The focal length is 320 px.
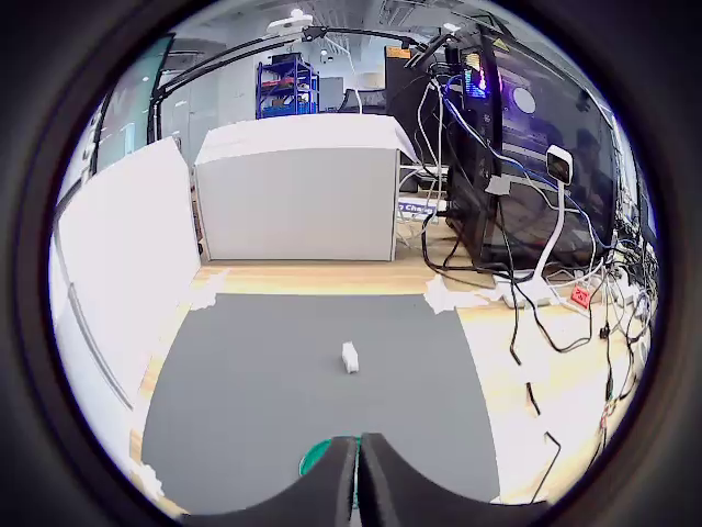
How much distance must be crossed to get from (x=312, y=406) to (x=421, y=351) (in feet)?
0.470

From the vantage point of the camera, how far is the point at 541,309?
15.64 inches

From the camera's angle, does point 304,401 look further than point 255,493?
Yes

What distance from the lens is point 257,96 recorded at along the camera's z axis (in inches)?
134.51

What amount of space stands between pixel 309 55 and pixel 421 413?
19.136 feet

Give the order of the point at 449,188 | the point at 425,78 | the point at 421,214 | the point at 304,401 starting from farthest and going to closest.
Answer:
the point at 421,214
the point at 449,188
the point at 425,78
the point at 304,401

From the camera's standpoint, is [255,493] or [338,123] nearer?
[255,493]

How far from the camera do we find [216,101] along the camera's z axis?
3338mm

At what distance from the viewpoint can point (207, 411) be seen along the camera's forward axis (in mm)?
263

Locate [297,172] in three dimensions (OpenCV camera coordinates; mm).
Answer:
(-84, -148, 438)

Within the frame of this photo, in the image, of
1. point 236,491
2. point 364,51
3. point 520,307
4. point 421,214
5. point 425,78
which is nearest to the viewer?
point 236,491

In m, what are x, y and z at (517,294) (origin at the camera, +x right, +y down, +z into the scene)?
(0.246, 0.034, 0.407)

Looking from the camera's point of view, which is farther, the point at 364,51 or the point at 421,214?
the point at 364,51

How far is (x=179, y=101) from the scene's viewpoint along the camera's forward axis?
8.104 ft

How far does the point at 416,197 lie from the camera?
2.575 feet

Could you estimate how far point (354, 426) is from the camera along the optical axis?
0.868 ft

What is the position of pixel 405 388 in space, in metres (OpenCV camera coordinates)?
(0.053, 0.121, 0.303)

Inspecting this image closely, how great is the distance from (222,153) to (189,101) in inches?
142.77

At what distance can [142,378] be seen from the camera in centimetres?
27.5

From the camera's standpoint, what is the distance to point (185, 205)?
43.7cm

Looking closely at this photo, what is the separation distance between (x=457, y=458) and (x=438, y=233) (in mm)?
476

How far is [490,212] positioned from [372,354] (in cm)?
28.3

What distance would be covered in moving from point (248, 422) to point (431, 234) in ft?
1.614
